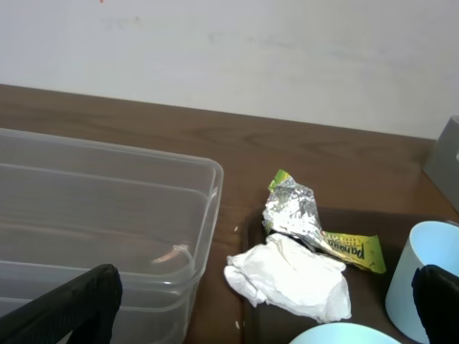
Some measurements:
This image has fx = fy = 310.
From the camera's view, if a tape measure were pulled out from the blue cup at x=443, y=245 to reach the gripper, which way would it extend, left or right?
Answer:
Left
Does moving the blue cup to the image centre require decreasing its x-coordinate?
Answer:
Yes
